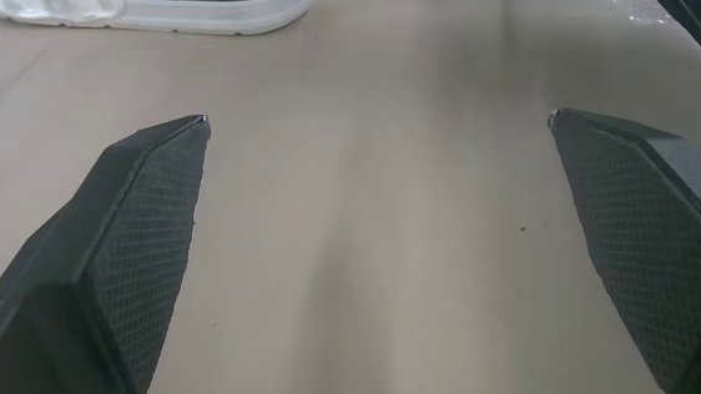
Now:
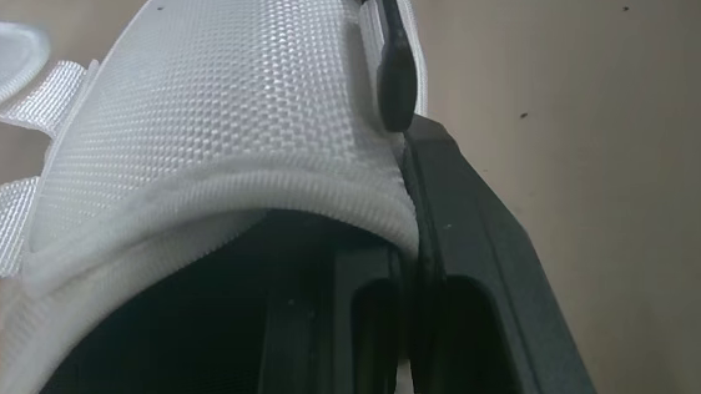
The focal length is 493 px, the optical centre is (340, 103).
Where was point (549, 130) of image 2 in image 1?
[530, 244]
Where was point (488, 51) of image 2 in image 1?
[485, 180]
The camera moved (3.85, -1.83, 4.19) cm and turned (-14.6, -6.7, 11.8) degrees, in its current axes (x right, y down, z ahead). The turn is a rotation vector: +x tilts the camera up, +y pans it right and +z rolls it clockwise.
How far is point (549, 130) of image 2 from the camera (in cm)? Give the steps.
Match in image 1: (530, 244)
Lens distortion: small
Corrected for the turn = (530, 244) rotated by (14.6, 6.7, -11.8) degrees = (606, 71)
Shift in y = 71 - 130 = -59 px
Pixels from centre = 71 - 103 = -32 px
Depth = (focal length * move down - pixels from centre * move ahead) / shift = (493 * (-1.83) - (-32) * 4.19) / (-59) = (-902.19 - (-134.08)) / (-59) = -768.11 / (-59) = 13.0 cm
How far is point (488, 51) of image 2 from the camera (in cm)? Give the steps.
Match in image 1: (485, 180)
Lens distortion: small
Corrected for the turn = (485, 180) rotated by (14.6, 6.7, -11.8) degrees = (550, 16)
Shift in x = 550 - 488 = 62 px
Pixels from centre = 550 - 340 = 210 px
Depth = (focal length * move right - pixels from centre * move ahead) / shift = (493 * 3.85 - 210 * 4.19) / 62 = (1898.05 - 879.9) / 62 = 1018.15 / 62 = 16.4 cm
